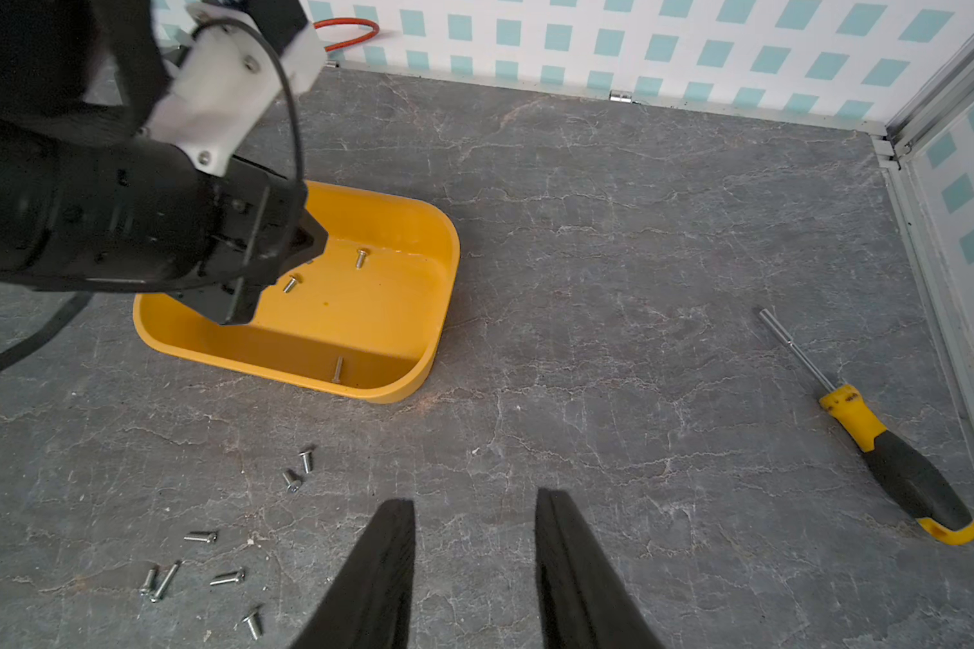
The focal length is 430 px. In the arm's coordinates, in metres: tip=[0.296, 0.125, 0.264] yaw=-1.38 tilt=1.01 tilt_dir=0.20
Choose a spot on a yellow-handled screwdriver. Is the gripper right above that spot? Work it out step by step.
Yellow-handled screwdriver: at (911, 480)
Going straight down, the gripper lands at: (483, 556)
Error right in the image ≈ 0.305 m
Error up in the image ≈ 0.045 m
Image right, in the arm's axes = (cos(yaw), sin(yaw)) = (cos(-1.38), sin(-1.38)) = (0.190, -0.982)
Image up, in the arm's axes = (-sin(yaw), cos(yaw)) = (0.982, 0.190)
Move = error right · image right + error up · image up = 0.305 · (0.190, -0.982) + 0.045 · (0.982, 0.190) = (0.102, -0.291) m
New position = tip + move = (0.296, 0.125) + (0.102, -0.291) = (0.398, -0.166) m
Length of the move = √(0.102² + (-0.291)²) = 0.308 m
Lined up (within 0.02 m)? 0.308 ≥ 0.02, so no
